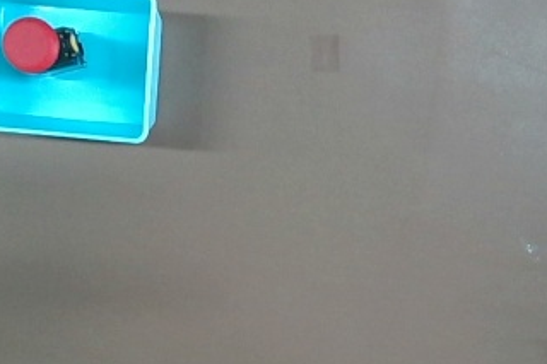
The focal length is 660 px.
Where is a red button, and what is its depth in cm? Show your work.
Pixel: (31, 45)
Edges: (31, 17), (31, 72)
Apparent span = 72 − 17 = 55 px
Real span ≈ 3.8 cm
Distance = focal length × real span / apparent span = 660 × 3.8 / 55 = 45.6 cm
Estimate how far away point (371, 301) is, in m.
0.578
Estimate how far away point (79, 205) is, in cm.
55.6
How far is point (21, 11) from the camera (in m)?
0.532
